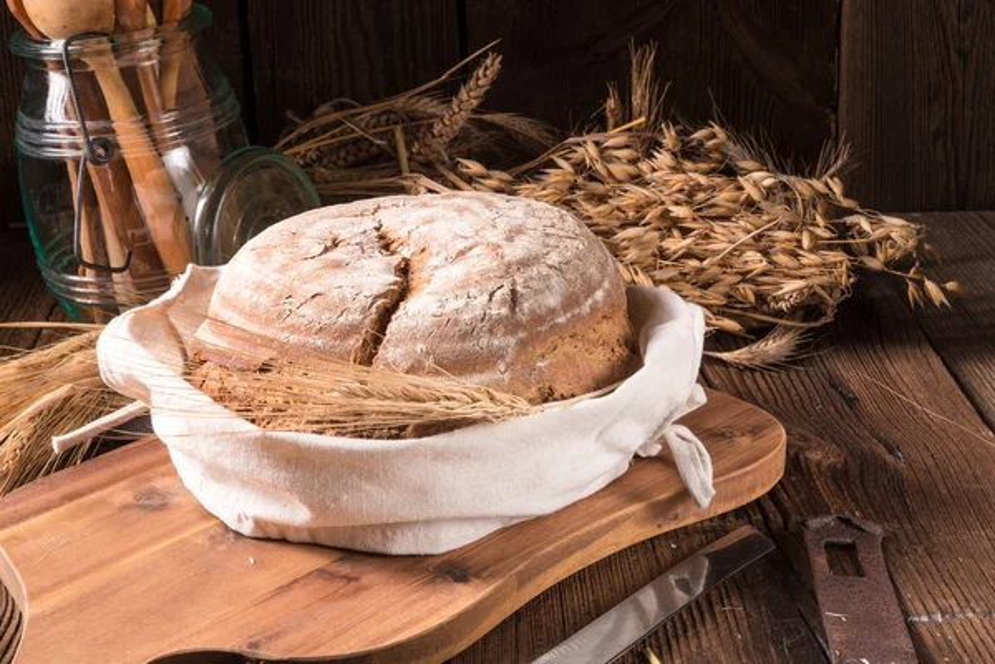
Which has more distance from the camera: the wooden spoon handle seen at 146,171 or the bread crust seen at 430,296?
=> The wooden spoon handle sits farther back.
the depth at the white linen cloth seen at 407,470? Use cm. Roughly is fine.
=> That's 98 centimetres.
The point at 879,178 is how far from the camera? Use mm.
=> It's about 1585 millimetres away.
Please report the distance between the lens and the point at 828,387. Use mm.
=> It's 1256 millimetres away.
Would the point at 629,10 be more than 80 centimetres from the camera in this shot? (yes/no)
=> Yes
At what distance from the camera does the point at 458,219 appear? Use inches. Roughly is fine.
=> It's roughly 42 inches from the lens.
